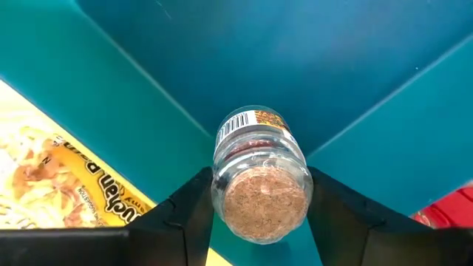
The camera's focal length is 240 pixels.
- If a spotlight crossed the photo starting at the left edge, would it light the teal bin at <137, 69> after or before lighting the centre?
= before
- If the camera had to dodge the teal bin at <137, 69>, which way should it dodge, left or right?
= right
